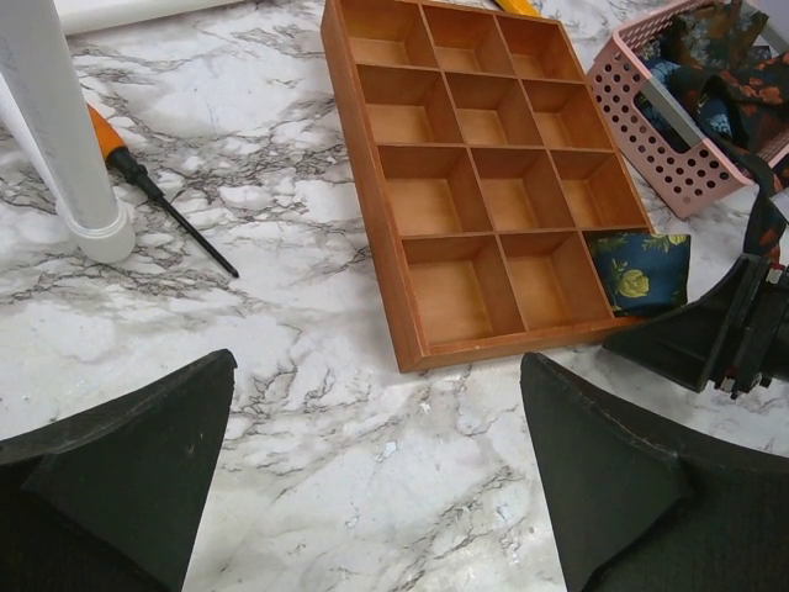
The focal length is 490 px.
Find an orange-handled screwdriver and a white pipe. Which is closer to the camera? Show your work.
Orange-handled screwdriver: pixel (118, 159), depth ≈ 34.1 cm
White pipe: pixel (37, 68), depth ≈ 18.3 cm
Comparison: 18.3 < 34.1
Answer: white pipe
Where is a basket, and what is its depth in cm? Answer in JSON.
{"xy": [692, 179], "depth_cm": 50.4}
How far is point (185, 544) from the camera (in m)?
0.115
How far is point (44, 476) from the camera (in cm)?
7.0
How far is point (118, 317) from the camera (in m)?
0.318
